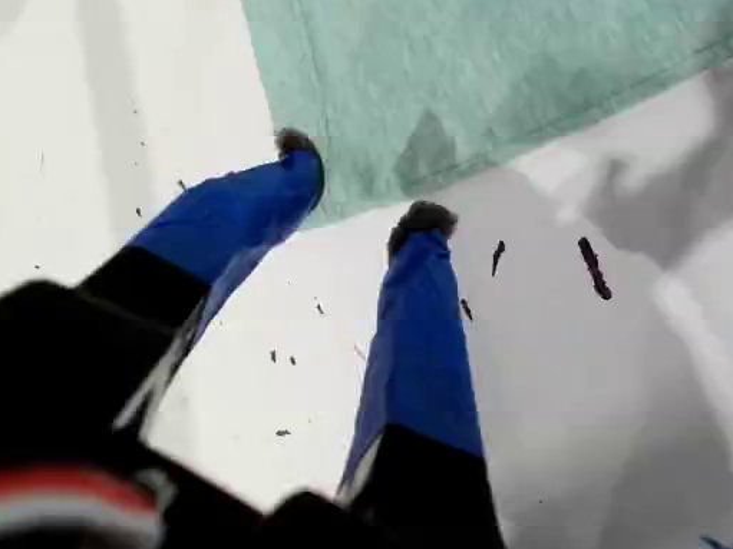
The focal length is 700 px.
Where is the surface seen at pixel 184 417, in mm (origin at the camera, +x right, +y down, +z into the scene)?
(-71, 56, 281)

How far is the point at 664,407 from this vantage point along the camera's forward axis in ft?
0.533

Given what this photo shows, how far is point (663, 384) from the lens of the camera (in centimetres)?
16.2

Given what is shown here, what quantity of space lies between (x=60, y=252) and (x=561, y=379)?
0.237 metres

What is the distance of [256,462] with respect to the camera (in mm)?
257

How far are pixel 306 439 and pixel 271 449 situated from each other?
0.061ft

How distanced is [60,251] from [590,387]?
0.801 feet

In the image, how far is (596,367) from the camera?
0.172 meters

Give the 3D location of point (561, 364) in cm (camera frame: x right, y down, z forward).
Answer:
(5.0, 2.3, 17.8)

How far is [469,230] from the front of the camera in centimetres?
18.8

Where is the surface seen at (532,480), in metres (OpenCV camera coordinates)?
(0.045, 0.055, 0.187)

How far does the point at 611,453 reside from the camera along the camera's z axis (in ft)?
0.567

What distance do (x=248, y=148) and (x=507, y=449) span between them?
12.7 cm

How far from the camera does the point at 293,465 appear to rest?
0.245m

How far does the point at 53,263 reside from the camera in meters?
0.326

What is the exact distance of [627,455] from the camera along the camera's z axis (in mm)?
170
